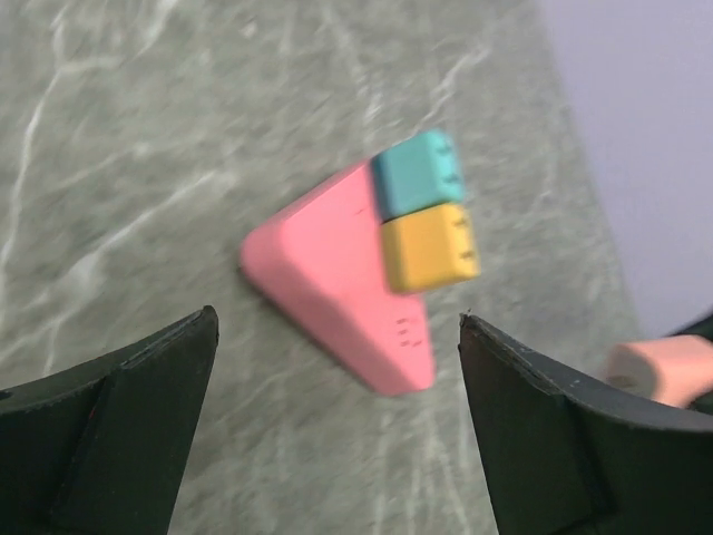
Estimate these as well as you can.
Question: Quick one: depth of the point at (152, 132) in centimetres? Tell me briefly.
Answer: About 21.3 centimetres from the camera.

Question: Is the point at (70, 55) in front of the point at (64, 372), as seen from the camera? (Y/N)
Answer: N

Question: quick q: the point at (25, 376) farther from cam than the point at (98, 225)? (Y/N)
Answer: N

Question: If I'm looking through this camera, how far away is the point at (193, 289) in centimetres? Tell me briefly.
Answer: Approximately 20.7 centimetres.

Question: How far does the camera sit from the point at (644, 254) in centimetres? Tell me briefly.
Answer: About 65.6 centimetres.

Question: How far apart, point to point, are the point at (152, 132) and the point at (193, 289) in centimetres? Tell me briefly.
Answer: Best guess: 8.1 centimetres.

